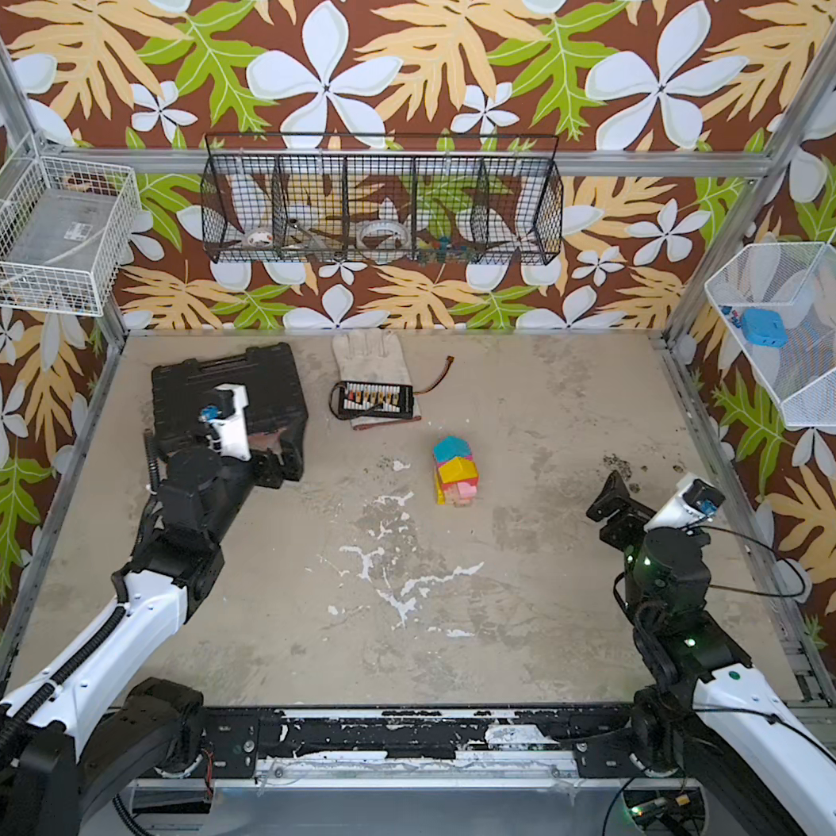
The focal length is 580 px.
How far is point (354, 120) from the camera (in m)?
0.907
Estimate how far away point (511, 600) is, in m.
0.879
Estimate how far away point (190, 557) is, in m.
0.614
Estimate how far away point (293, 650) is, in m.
0.836
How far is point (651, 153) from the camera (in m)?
0.951
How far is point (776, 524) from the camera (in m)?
0.972
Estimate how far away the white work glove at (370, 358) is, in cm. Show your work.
Real size ≈ 13.4 cm
Endpoints: (337, 358), (404, 358)
Size in pixels = 404 − 337 = 67 px
Depth = focal length × real size / size in pixels = 580 × 13.4 / 67 = 116.0 cm
